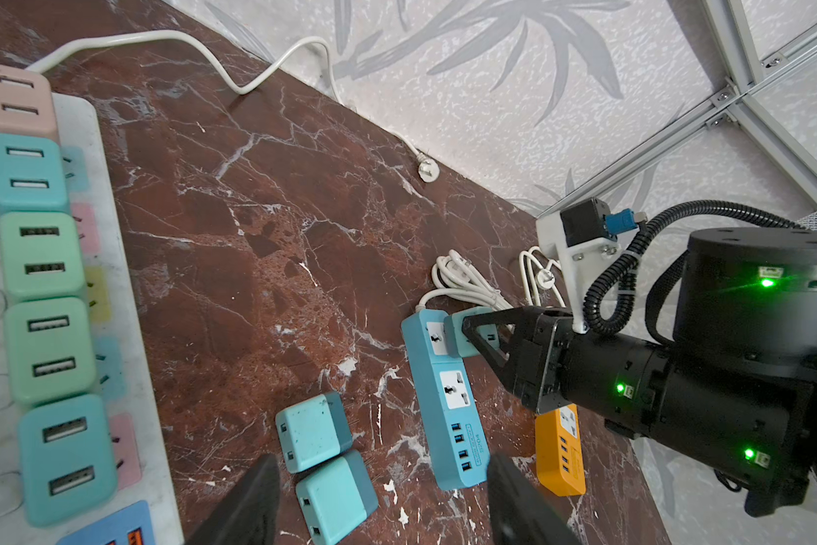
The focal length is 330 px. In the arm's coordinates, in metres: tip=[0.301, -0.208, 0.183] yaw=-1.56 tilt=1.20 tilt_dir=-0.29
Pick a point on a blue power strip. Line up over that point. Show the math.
Blue power strip: at (440, 424)
Spot straight below the gripper: (214, 508)
Offset right in the picture ~ 0.174 m
Offset up in the picture ~ 0.067 m
Picture right, in the arm's axes = (cos(yaw), sin(yaw)) = (cos(-1.56), sin(-1.56)) = (0.011, -1.000)
Picture up, in the arm's axes = (-sin(yaw), cos(yaw)) = (1.000, 0.011)
Move = offset right * picture right + offset up * picture up = 0.174 * (0.011, -1.000) + 0.067 * (1.000, 0.011) = (0.069, -0.173) m
Goal = tip + move = (0.301, -0.208) + (0.069, -0.173) = (0.370, -0.381) m
Length of the move = sqrt(0.069**2 + (-0.173)**2) = 0.186 m
Lined up before moving (within 0.02 m)? 0.186 >= 0.02, so no
